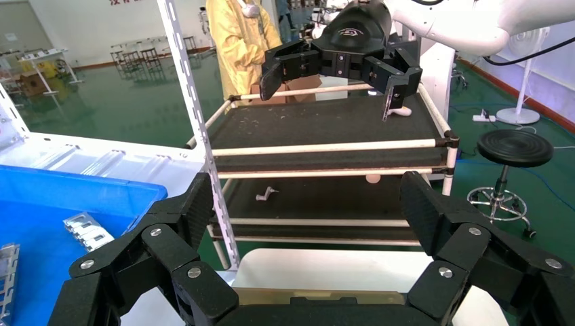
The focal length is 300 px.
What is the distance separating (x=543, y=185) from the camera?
295.2cm

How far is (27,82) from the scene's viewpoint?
6.08 metres

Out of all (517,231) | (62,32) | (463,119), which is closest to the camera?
(517,231)

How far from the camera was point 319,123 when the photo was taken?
4.580ft

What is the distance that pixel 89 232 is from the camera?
451mm

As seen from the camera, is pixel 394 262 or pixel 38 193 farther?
pixel 394 262

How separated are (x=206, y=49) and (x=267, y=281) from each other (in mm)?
7376

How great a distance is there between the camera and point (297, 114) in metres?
1.49

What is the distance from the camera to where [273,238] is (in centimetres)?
134.3

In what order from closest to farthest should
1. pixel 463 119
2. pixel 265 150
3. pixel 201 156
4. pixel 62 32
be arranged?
1. pixel 201 156
2. pixel 265 150
3. pixel 463 119
4. pixel 62 32

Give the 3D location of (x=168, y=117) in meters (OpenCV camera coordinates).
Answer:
(-1.988, -0.809, 4.885)

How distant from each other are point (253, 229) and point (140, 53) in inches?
270.46

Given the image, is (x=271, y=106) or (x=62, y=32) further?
(x=62, y=32)

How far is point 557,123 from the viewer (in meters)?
4.22

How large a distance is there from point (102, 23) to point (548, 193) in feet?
26.64

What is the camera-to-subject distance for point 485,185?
2.96m

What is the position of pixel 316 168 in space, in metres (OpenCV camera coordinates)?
(0.107, 0.008, 1.129)

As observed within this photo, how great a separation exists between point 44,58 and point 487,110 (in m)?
8.56

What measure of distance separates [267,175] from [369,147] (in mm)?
412

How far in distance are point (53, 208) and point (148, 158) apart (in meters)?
0.21

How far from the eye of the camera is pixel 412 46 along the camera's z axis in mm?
2061

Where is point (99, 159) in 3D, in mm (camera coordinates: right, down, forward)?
(-421, -15, 654)
